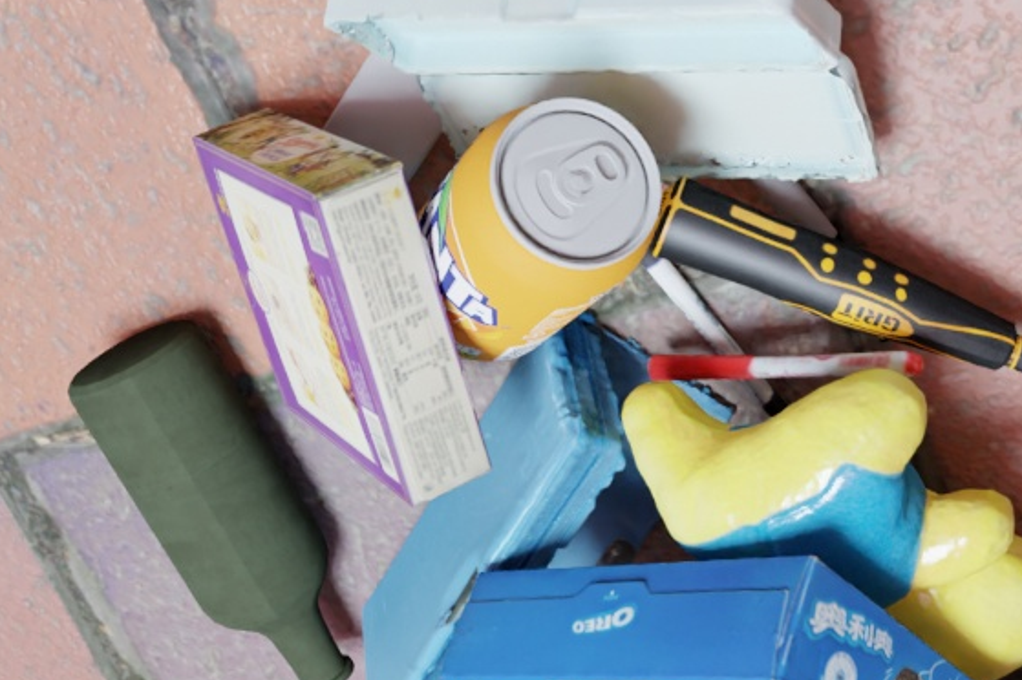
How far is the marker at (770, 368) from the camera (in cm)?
71.6
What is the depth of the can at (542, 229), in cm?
68.9
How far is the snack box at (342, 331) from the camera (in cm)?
72.7
